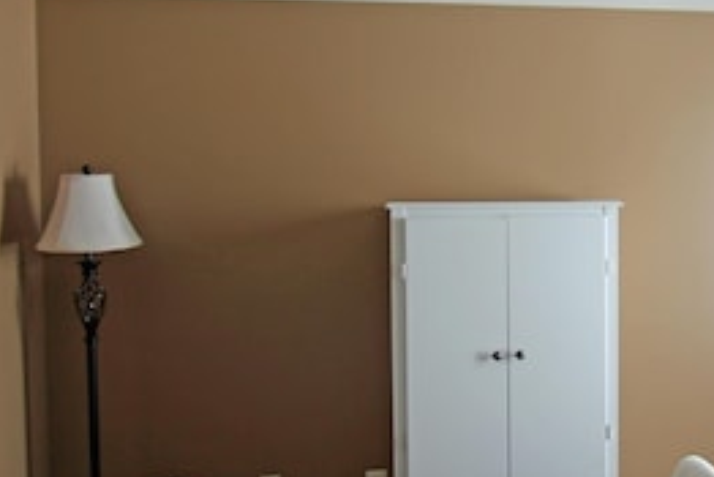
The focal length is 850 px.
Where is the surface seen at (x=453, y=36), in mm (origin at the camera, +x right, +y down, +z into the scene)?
(401, -818, 3395)

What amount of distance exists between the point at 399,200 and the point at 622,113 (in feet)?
3.27

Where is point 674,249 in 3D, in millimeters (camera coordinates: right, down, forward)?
(1343, 47, 3398)

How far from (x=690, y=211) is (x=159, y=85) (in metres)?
2.19

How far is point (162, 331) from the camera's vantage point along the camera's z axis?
3.52m

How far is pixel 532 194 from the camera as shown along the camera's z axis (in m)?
3.42

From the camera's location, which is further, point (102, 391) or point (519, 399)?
point (102, 391)

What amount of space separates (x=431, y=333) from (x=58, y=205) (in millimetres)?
1364

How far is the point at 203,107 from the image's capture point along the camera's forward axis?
347 cm

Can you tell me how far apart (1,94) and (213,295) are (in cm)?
101

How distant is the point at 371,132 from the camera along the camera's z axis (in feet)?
11.3

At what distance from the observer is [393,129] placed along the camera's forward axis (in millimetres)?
3427

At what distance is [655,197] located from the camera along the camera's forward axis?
133 inches

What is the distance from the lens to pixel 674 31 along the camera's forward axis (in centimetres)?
335

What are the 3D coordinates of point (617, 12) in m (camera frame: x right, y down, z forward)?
(1.08, -0.94, 3.35)

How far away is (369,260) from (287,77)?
79 centimetres

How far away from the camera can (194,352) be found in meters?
3.52

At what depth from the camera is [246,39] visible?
3.44 meters

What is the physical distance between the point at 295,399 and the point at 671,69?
2049mm
